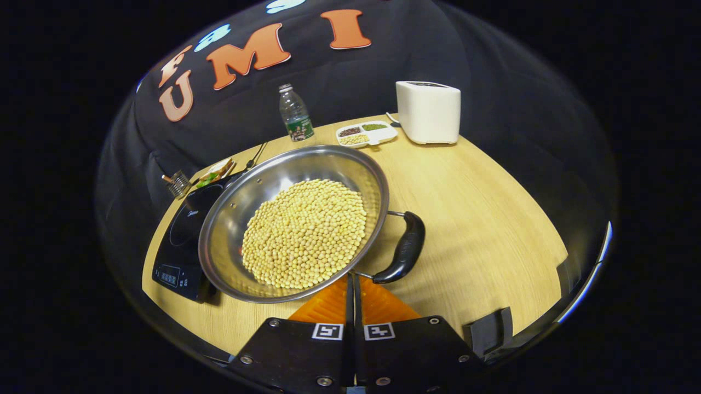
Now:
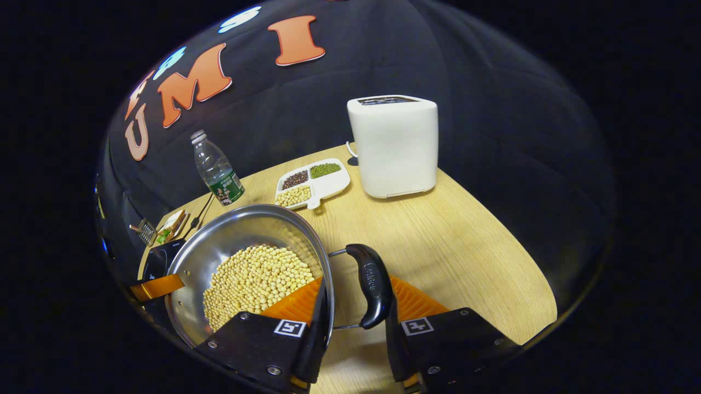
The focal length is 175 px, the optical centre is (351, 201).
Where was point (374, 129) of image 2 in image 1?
[417, 101]
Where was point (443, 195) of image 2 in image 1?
[463, 148]
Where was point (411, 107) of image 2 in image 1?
[443, 90]
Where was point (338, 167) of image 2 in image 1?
[385, 126]
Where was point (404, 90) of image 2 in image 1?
[435, 80]
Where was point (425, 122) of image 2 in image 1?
[453, 101]
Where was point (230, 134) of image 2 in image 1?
hidden
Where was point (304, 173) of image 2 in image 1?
[357, 128]
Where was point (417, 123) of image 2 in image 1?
[448, 100]
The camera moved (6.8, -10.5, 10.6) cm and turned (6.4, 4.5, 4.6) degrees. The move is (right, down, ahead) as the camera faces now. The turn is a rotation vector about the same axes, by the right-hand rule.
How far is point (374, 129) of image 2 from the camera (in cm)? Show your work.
In image 1: (417, 101)
Lens distortion: too large to triangulate
Estimated depth ≈ 18.7 cm
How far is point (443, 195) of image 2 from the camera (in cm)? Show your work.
In image 1: (463, 148)
Lens distortion: too large to triangulate
Estimated depth ≈ 24.7 cm
